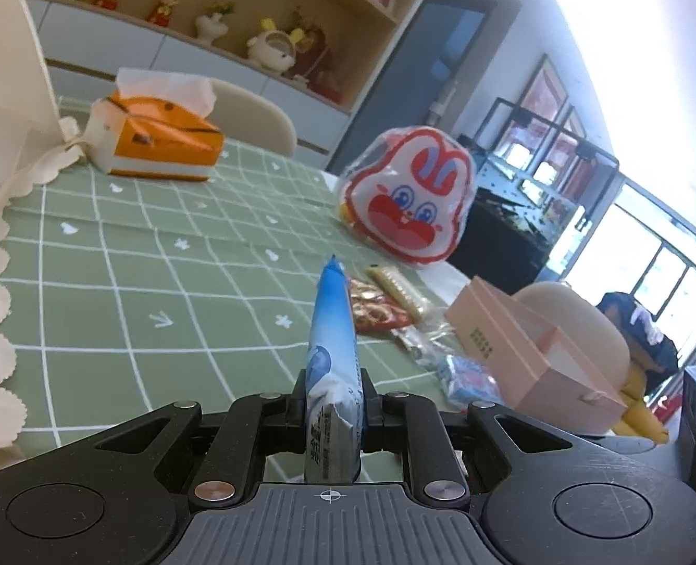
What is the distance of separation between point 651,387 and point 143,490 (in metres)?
2.939

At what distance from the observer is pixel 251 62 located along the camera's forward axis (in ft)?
3.918

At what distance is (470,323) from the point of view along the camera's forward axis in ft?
1.494

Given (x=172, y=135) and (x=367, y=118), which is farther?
(x=367, y=118)

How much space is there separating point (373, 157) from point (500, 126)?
245.0 cm

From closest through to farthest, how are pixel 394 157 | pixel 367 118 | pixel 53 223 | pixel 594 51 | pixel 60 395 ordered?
pixel 60 395 < pixel 53 223 < pixel 394 157 < pixel 594 51 < pixel 367 118

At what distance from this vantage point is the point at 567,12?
178.6cm

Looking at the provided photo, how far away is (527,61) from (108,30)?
273.1 cm

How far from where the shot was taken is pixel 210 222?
0.376m

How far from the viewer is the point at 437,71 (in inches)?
101.90

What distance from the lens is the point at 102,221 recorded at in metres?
0.268

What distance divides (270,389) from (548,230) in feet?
7.575

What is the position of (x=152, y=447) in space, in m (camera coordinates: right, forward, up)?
(-0.039, 0.067, -0.034)

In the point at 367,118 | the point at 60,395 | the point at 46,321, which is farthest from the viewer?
the point at 367,118

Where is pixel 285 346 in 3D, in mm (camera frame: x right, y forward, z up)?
(-43, 267, -45)

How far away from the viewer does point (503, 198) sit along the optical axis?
7.619 feet

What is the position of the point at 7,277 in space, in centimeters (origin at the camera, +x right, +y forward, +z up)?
(-19.4, 15.9, 0.3)

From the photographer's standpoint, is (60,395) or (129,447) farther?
(60,395)

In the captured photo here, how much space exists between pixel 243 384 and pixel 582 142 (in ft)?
8.556

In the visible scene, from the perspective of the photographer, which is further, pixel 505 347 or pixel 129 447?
pixel 505 347

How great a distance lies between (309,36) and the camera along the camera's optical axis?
4.714 feet

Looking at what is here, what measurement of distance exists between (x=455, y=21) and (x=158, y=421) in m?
3.289

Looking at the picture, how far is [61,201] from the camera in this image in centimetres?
25.4
